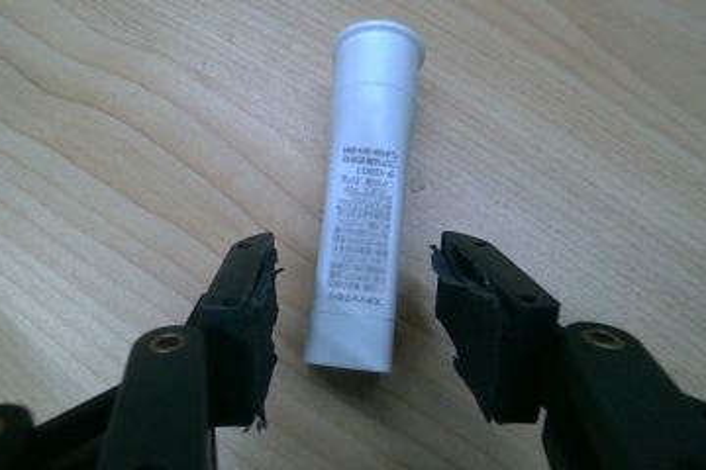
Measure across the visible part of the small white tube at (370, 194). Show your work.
Actual size: about 1.8 cm
Opposite edges: (326, 190), (402, 198)
Size in pixels = sqrt((402 - 326)^2 + (198 - 190)^2) = 76 px
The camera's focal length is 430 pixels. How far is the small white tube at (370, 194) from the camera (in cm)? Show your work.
Distance from the camera = focal length * actual size / size in pixels = 430 * 1.8 / 76 = 10.2 cm
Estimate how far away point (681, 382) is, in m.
0.110
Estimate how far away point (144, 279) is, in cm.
12.1
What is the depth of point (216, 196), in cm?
12.7
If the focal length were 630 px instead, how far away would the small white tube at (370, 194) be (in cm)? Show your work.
Distance from the camera = focal length * actual size / size in pixels = 630 * 1.8 / 76 = 14.9 cm
